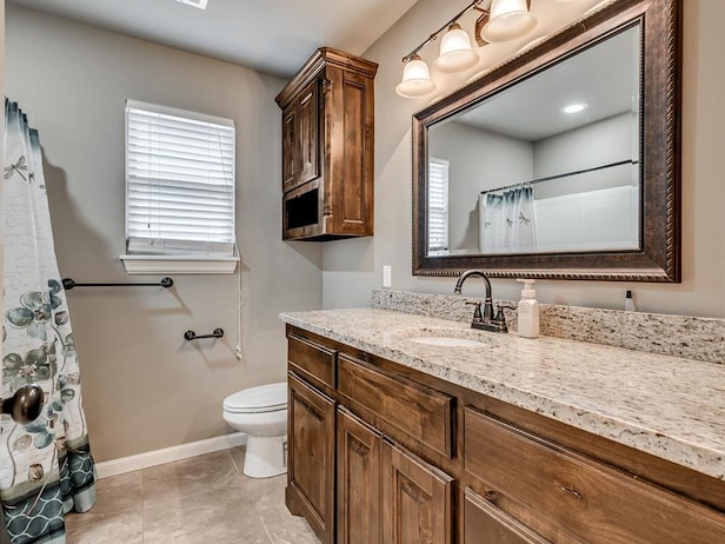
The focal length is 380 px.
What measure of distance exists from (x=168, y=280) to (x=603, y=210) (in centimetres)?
223

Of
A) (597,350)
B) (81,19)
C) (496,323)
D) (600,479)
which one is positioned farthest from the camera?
(81,19)

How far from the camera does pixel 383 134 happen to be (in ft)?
7.06

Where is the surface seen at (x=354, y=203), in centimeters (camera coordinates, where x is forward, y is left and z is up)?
(217, 4, 39)

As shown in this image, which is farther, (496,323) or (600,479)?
(496,323)

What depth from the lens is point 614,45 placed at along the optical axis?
113cm

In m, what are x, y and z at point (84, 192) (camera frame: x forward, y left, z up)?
(2.10, 1.55, 0.44)

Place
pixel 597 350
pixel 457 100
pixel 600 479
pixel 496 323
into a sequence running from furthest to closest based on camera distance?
pixel 457 100, pixel 496 323, pixel 597 350, pixel 600 479

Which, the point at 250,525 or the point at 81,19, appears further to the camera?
the point at 81,19

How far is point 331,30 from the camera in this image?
214cm

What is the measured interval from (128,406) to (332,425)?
5.01ft

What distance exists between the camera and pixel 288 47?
2307 mm

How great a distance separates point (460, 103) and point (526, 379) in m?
1.32

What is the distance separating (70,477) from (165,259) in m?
1.19

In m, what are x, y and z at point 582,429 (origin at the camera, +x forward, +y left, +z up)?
(0.62, -0.36, -0.26)

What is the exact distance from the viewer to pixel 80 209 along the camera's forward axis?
2.09 metres

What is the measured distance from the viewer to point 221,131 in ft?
8.11

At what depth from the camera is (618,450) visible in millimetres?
587

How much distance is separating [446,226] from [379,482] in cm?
111

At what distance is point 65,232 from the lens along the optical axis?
6.75 ft

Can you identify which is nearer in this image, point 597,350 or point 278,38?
point 597,350

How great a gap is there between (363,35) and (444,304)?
63.9 inches

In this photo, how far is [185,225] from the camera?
7.73 feet
